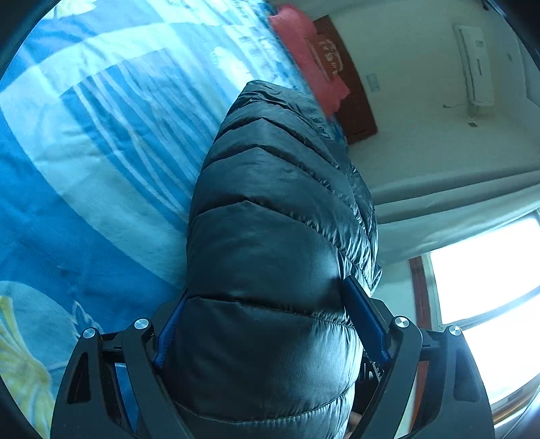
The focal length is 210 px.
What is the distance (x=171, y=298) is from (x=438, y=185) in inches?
48.46

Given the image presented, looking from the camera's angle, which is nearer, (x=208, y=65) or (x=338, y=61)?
(x=208, y=65)

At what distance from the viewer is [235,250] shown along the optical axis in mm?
94

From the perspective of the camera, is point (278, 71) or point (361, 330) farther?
point (278, 71)

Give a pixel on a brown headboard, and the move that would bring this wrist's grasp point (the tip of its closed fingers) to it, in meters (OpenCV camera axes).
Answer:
[358, 111], offset (0.726, -0.996, 1.310)

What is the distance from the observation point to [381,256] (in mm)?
832

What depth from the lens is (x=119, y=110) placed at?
0.100 meters

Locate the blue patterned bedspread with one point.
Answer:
(101, 152)

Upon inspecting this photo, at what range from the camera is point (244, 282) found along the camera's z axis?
86 millimetres

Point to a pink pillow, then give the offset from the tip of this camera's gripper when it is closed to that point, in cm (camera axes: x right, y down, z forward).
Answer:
(311,57), offset (22.8, -102.6, 77.1)

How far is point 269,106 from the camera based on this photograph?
6.01 inches

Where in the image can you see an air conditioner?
(473,64)

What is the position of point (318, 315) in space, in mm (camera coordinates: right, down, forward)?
(22, 44, 91)

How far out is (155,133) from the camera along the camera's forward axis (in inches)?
5.21

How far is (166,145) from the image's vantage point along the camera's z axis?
0.468 ft

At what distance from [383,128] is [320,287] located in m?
2.001

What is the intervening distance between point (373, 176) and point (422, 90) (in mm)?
1062

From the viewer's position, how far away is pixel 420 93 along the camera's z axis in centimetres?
118.2

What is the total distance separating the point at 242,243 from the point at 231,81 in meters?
0.275

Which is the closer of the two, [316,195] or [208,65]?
[316,195]

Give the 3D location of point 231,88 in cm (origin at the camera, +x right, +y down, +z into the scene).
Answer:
(-5.9, -19.8, 24.6)
